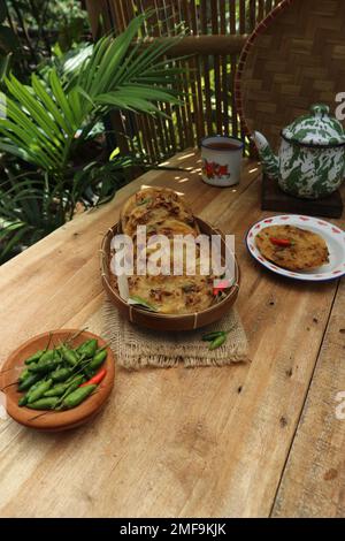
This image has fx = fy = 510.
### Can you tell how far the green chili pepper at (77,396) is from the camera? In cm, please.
55.0 centimeters.

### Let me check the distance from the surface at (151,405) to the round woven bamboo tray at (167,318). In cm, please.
The distance is about 10.4 centimeters.

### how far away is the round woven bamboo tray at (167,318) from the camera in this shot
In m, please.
0.612 meters or so.

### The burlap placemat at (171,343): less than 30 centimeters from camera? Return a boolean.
false

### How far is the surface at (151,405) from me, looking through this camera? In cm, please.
59.6 centimeters from the camera.

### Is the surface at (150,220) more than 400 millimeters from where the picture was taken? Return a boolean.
true

